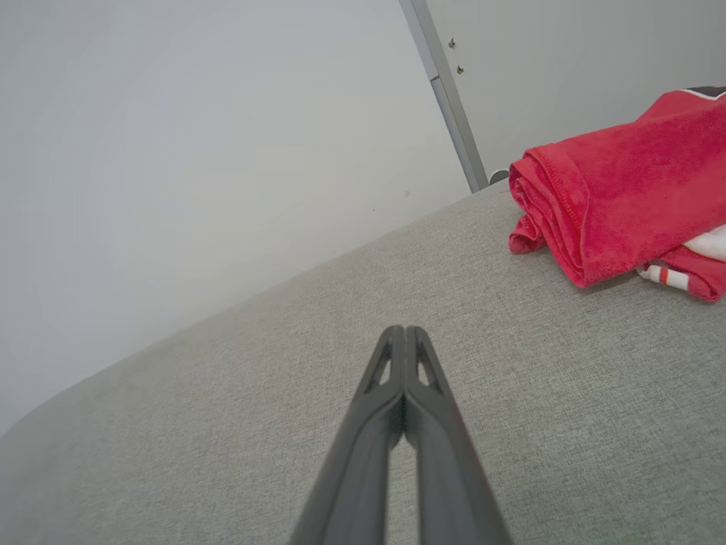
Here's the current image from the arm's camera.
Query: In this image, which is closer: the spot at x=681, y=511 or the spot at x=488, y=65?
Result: spot at x=681, y=511
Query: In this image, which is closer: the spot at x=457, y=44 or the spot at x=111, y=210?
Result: spot at x=457, y=44
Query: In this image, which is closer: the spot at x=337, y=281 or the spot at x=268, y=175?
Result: spot at x=337, y=281
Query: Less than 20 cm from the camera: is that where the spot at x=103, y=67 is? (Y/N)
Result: N
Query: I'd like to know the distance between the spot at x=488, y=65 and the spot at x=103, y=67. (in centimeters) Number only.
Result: 49
